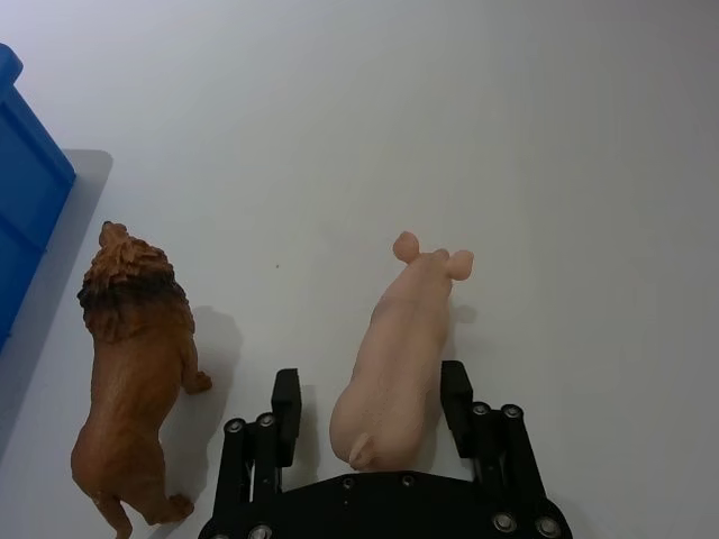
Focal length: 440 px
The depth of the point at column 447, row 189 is 0.247 meters.
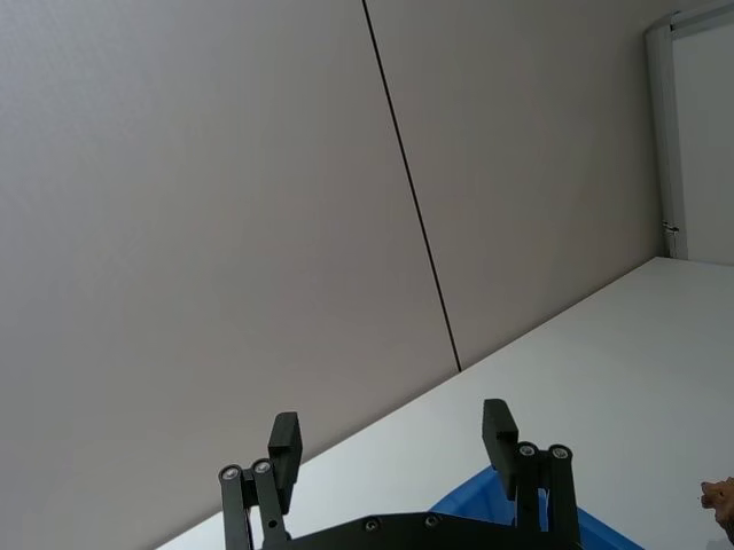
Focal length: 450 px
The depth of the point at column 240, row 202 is 0.459 meters.
